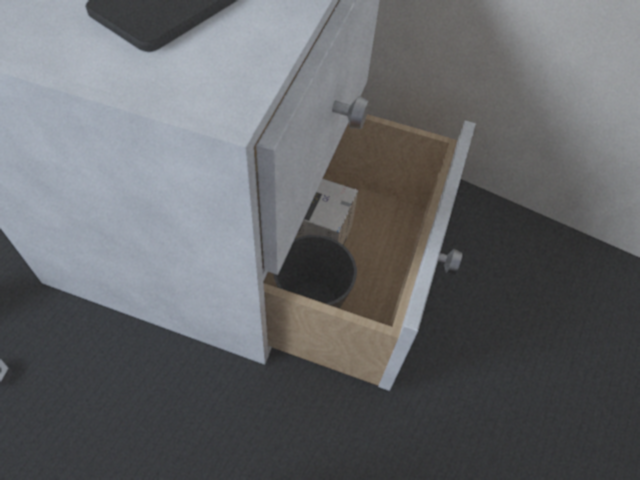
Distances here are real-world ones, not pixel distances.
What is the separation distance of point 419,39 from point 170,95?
393 mm

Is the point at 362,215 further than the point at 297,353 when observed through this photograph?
Yes

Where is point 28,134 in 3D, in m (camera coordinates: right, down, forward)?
(-0.208, -0.075, 0.397)

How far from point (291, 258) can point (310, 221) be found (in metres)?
0.046

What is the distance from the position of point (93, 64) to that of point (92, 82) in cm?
1.7

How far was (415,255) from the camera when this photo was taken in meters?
0.541

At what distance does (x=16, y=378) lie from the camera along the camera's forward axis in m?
0.593

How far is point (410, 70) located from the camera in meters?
0.685

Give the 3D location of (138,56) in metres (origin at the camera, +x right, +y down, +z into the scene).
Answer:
(-0.119, -0.120, 0.364)

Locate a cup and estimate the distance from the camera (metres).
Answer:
(318, 270), 0.639 metres

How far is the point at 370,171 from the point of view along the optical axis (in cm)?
70.8

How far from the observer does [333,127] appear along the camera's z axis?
19.90 inches

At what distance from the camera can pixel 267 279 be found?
2.161 feet

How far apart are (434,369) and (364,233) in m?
0.187

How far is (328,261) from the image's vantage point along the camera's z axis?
0.623 metres

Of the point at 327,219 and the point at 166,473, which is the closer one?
the point at 166,473

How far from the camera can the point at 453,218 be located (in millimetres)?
739

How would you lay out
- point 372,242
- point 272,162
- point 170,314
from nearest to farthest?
1. point 272,162
2. point 170,314
3. point 372,242
